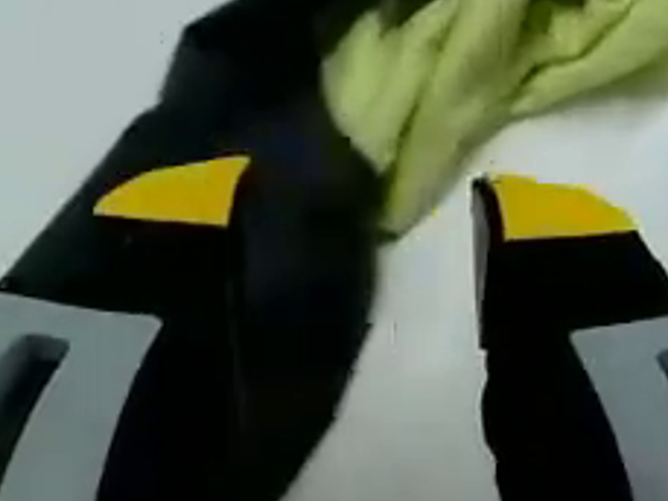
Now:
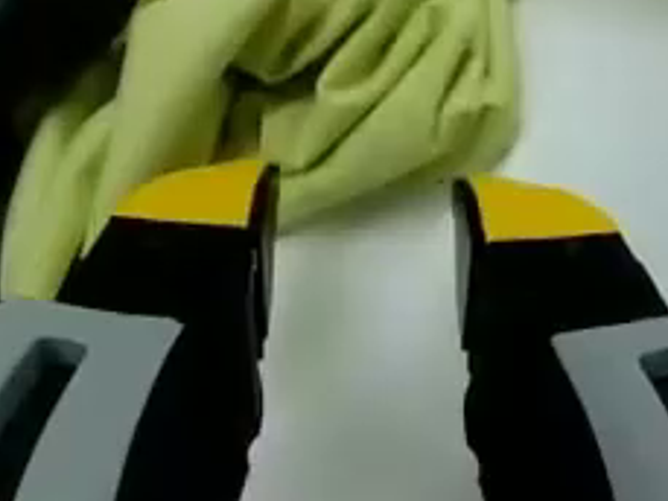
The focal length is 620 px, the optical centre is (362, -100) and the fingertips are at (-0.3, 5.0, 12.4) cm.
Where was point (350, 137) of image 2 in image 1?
[609, 34]
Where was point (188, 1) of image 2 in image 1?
out of view
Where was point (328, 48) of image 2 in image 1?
out of view
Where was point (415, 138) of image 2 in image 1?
[651, 38]
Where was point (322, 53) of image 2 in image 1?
out of view
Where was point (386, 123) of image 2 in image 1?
[633, 27]
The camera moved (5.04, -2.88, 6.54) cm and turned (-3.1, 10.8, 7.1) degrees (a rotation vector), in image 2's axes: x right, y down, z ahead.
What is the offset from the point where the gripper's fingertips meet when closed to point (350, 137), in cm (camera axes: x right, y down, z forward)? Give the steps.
Same point in image 1: (609, 34)
Lens distortion: large, but it has little effect on this depth
Without the rotation = (609, 34) rotated by (3.1, -10.8, -7.1) degrees = (492, -30)
Shift in y = -30 - 137 = -167 px
Pixels from centre = -30 - (-100) = 70 px
Depth = (focal length * move down - pixels from centre * move ahead) / shift = (620 * (-2.88) - 70 * 6.54) / (-167) = (-1785.6 - 457.8) / (-167) = -2243.4 / (-167) = 13.4 cm
Right of the camera: about -0.3 cm
Down from the camera: about 5.4 cm
Offset = (right, down, depth) - fingertips = (-0.3, 5.4, 13.4) - (-0.3, 5.0, 12.4) = (0.0, 0.4, 1.0) cm
Is that point where the fingertips would close? maybe
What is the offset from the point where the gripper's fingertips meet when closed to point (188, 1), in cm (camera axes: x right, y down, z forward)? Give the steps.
Same point in image 1: out of view, so can't triangulate
Estimated depth: about 13.8 cm
Right of the camera = (x - centre x) * depth / focal length = (188 - 362) * 13.8 / 620 = -3.9 cm
Down from the camera = (y - centre y) * depth / focal length = (1 - (-100)) * 13.8 / 620 = 2.2 cm
Offset = (right, down, depth) - fingertips = (-3.9, 2.2, 13.8) - (-0.3, 5.0, 12.4) = (-3.6, -2.8, 1.4) cm
Is that point where the fingertips would close? no
